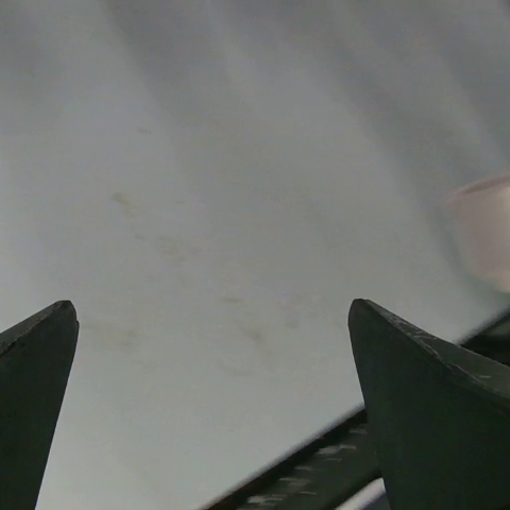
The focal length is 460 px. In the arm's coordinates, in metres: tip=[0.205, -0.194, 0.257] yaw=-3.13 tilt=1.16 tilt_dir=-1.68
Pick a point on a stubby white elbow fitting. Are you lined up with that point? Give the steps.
Stubby white elbow fitting: at (509, 215)
Going straight down, the gripper lands at: (137, 351)
Error right in the picture ≈ 0.097 m
Error up in the picture ≈ 0.032 m
Picture right, in the arm's axes = (cos(yaw), sin(yaw)) = (cos(-3.13), sin(-3.13)) = (-1.000, -0.012)
Picture up, in the arm's axes = (-sin(yaw), cos(yaw)) = (0.012, -1.000)
Move = error right × picture right + error up × picture up = 0.097 × (-1.000, -0.012) + 0.032 × (0.012, -1.000) = (-0.097, -0.033) m
New position = tip + move = (0.205, -0.194) + (-0.097, -0.033) = (0.108, -0.227) m
Distance to move = √((-0.097)² + (-0.033)²) = 0.102 m
Lined up (within 0.02 m)? 0.102 ≥ 0.02, so no
